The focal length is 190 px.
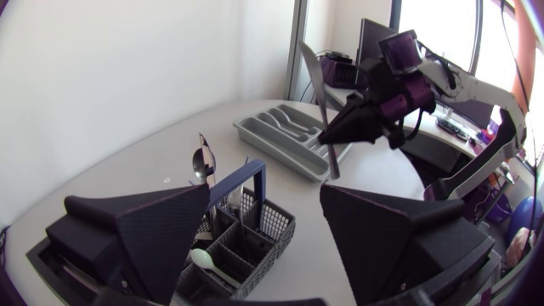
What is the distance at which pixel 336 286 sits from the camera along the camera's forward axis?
209mm

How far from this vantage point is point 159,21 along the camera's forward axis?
53.7 cm

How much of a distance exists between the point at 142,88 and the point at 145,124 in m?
0.140

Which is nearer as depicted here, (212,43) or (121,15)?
(121,15)

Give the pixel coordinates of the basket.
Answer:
(256, 234)

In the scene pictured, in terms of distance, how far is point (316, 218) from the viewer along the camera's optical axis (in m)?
0.391

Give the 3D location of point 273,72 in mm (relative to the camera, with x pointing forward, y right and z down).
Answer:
(1002, 50, -358)

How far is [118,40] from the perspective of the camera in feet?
1.489

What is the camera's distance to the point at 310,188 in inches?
20.54

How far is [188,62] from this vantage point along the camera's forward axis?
0.686 m

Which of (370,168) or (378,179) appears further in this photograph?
(370,168)

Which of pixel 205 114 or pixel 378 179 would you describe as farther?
pixel 205 114

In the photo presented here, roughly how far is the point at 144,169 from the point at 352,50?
1.325 meters

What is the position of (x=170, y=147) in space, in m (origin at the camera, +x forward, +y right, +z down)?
(0.633, -0.335, 0.031)

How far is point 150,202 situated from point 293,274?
0.282 m

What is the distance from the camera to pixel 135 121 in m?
0.608

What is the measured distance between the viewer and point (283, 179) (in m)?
0.561

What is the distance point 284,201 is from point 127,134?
0.608 meters

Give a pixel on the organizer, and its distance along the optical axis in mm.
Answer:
(276,137), 631 mm
